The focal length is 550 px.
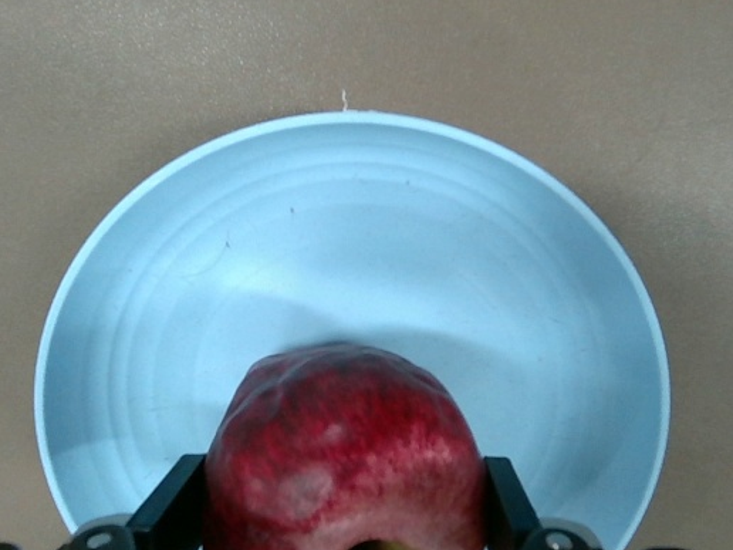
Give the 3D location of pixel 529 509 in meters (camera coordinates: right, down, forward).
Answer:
(0.037, 0.053, 0.122)

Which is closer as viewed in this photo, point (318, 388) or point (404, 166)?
point (318, 388)

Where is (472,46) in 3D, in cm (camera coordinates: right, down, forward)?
(3.3, -7.0, 17.0)

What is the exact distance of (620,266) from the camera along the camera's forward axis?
6.31 inches

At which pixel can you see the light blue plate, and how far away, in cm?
[347,226], 17.7 cm

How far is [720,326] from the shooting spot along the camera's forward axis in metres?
0.191

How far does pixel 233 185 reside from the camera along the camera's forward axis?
165mm

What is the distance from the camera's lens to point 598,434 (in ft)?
0.601

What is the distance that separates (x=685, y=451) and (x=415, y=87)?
0.166 metres

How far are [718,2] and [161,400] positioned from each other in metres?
0.220

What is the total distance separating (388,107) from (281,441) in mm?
107

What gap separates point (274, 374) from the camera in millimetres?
152

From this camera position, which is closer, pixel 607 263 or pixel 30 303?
pixel 607 263

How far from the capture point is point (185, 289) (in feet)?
0.590

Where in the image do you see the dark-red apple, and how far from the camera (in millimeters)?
(340, 489), 118 millimeters

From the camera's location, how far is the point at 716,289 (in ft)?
0.616

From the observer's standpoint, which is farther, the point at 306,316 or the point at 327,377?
the point at 306,316

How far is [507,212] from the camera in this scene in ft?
0.551

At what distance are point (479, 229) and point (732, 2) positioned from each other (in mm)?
103
